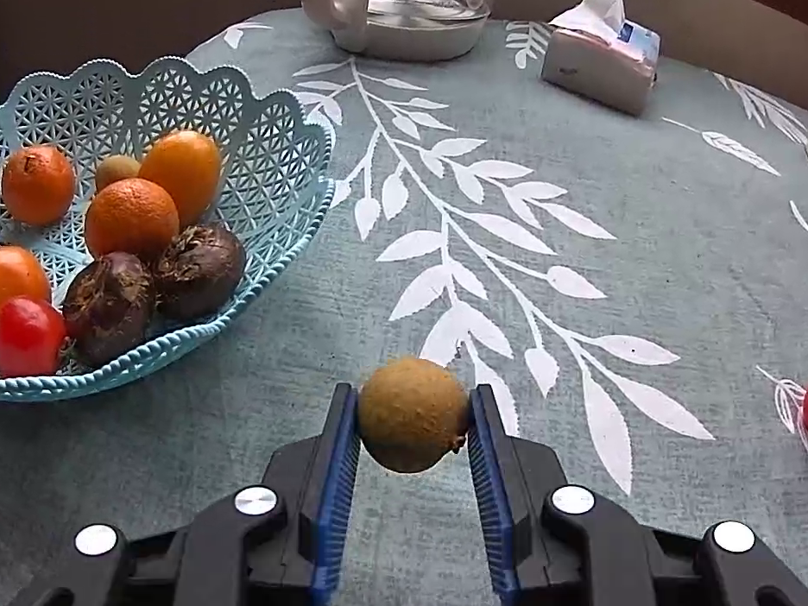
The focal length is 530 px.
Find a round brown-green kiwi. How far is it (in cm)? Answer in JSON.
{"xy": [413, 413], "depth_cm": 10.6}
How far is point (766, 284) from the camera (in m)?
0.266
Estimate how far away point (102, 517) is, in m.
0.132
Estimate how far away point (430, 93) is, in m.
0.367
